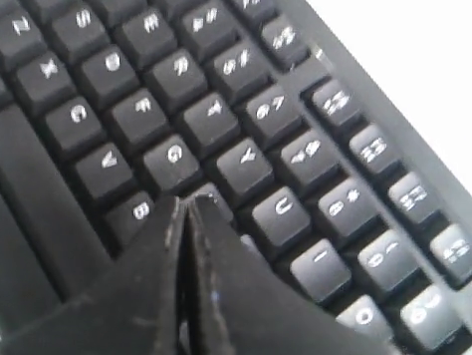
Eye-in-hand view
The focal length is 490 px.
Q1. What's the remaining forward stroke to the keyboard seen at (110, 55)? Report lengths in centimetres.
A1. 6.3 centimetres

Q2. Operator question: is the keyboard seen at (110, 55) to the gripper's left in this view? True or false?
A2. True

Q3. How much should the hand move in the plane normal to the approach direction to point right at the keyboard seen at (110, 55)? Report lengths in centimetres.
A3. Left by 2.4 centimetres / up by 3.6 centimetres

